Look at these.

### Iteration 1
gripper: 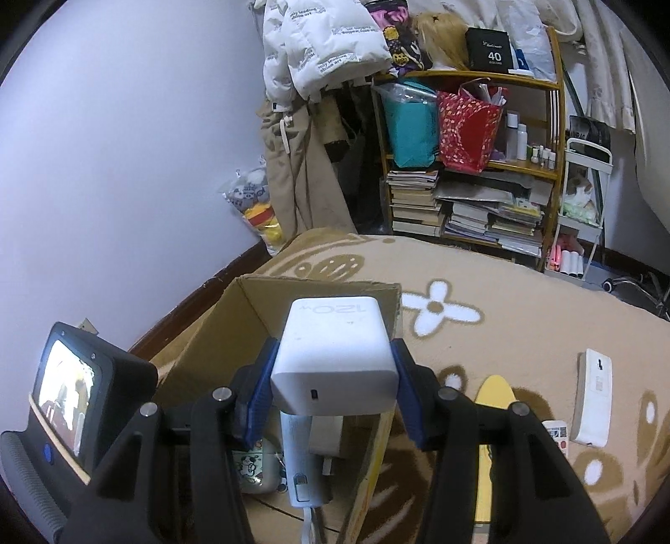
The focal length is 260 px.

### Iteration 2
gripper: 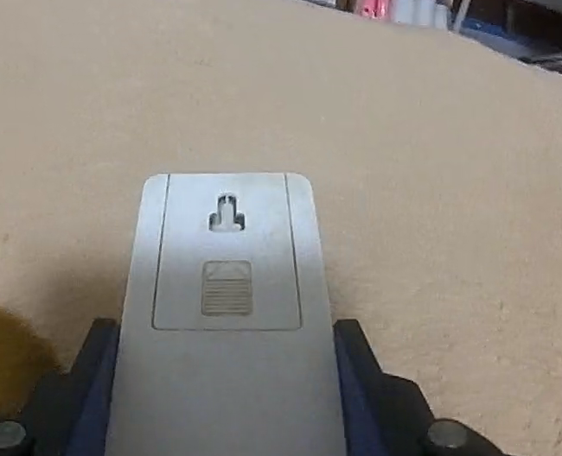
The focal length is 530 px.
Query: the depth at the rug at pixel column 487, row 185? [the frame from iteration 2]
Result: about 193 mm
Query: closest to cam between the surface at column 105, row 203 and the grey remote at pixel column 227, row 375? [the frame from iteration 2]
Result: the grey remote at pixel column 227, row 375
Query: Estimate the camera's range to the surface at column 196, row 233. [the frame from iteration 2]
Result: about 129 mm
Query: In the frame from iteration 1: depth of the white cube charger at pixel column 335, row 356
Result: about 100 mm
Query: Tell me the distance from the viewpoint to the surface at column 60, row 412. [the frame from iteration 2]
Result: about 80 mm
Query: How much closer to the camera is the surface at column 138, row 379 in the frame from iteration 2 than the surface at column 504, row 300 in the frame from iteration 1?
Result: 168 mm
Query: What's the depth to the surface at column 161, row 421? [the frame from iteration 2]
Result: about 98 mm
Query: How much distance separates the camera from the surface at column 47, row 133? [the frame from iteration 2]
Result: about 172 mm
